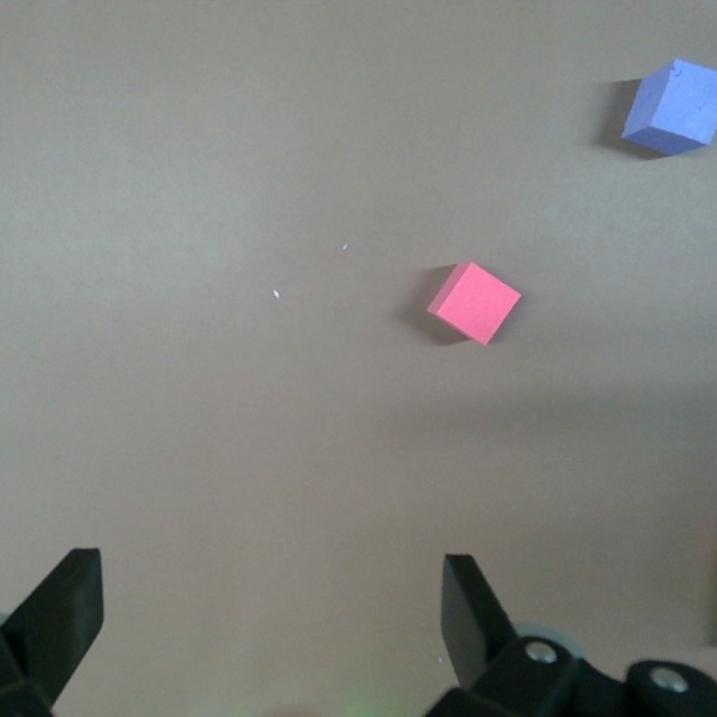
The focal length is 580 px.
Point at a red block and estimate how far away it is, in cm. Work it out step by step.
Pixel: (474, 302)
Endpoints: (455, 329), (492, 274)
Span in pixels = √((492 − 455)² + (329 − 274)²) = 66 px
Real span ≈ 6.3 cm
Depth = focal length × real span / span in pixels = 580 × 6.3 / 66 = 55.4 cm
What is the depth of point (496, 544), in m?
0.669
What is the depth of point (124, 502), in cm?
67.4
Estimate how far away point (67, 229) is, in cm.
62.6
